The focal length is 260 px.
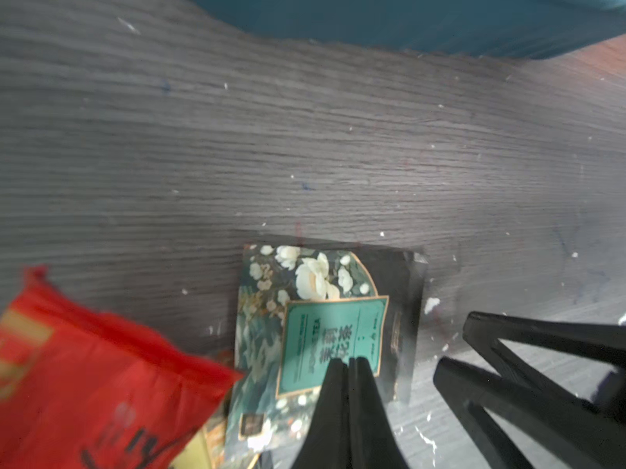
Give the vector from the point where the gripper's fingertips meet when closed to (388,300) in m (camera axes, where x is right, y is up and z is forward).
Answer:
(0.027, 0.018, 0.031)

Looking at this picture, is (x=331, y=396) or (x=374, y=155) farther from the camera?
(x=374, y=155)

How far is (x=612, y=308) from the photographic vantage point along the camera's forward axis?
19.8 cm

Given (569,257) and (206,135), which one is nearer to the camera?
(206,135)

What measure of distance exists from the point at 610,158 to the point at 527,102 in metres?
0.107

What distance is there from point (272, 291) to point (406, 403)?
0.321ft

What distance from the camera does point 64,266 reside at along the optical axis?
8.9 cm

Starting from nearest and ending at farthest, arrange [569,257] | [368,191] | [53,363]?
[53,363]
[368,191]
[569,257]

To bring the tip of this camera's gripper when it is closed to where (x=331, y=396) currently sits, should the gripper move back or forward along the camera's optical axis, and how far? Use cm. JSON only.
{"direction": "back", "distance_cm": 2.1}

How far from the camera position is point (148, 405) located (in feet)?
0.245

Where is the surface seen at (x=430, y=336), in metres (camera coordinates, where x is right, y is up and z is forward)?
(0.065, -0.052, 0.139)

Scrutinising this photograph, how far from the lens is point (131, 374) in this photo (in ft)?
0.238

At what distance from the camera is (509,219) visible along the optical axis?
0.483ft

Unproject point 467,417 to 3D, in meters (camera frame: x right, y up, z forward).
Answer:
(0.060, -0.066, 0.096)

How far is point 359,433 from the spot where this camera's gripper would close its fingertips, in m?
0.034

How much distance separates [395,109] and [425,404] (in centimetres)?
14.8

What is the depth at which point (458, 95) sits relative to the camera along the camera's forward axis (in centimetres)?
12.5

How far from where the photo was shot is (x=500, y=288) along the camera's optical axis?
15.2cm

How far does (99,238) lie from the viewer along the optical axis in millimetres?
91

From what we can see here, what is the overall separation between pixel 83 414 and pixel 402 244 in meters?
0.120

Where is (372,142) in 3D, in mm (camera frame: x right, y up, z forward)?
(27, 39, 115)

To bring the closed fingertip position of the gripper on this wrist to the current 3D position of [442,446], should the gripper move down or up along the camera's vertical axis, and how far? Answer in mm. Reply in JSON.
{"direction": "down", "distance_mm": 70}

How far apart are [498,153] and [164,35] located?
162mm

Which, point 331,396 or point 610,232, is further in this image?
point 610,232

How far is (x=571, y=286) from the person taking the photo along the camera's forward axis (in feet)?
0.574

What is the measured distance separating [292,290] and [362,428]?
0.054 m

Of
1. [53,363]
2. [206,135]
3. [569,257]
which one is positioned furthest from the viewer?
[569,257]
